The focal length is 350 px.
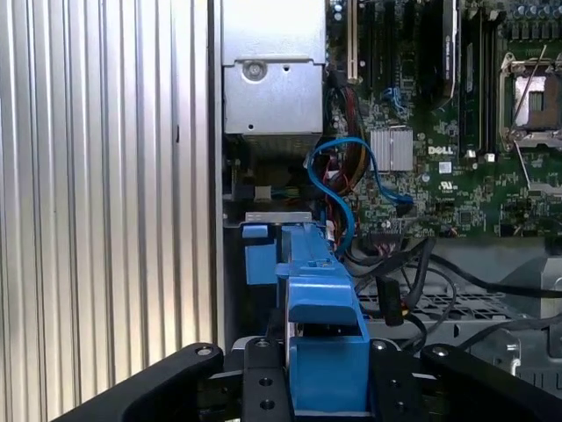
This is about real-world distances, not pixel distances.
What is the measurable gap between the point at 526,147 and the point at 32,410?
619 mm

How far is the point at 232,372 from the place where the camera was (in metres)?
0.103

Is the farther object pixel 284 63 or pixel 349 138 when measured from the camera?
pixel 349 138

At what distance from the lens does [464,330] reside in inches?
11.45

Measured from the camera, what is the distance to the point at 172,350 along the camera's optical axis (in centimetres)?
38.9

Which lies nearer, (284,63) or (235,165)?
(284,63)

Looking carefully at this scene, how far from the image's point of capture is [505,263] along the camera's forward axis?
1.249 feet

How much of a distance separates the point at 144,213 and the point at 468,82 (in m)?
0.366

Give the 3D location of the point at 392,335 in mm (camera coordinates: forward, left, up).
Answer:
(292, -95, -101)

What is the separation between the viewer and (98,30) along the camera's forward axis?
0.379 metres

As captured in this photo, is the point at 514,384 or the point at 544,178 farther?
the point at 544,178

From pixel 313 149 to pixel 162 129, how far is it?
0.191m

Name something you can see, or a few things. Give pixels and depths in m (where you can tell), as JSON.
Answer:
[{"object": "blue carrier", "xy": [320, 308], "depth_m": 0.100}, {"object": "blue wire", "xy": [375, 166]}]

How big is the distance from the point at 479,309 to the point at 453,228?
0.273 feet

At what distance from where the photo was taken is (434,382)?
0.098 m

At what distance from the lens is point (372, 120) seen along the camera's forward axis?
0.363 metres

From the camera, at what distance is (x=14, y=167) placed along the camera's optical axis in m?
0.382

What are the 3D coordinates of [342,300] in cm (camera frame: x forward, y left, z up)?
(10.2, -1.8, -2.5)
